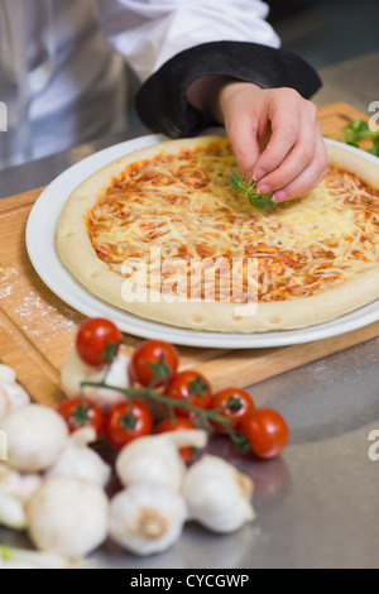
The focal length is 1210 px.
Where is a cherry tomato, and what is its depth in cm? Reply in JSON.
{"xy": [265, 432], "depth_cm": 69.4}
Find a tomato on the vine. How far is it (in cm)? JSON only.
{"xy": [154, 363], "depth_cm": 69.3}
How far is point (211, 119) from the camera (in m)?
1.031
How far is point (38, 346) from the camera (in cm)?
77.5
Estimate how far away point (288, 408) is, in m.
0.747
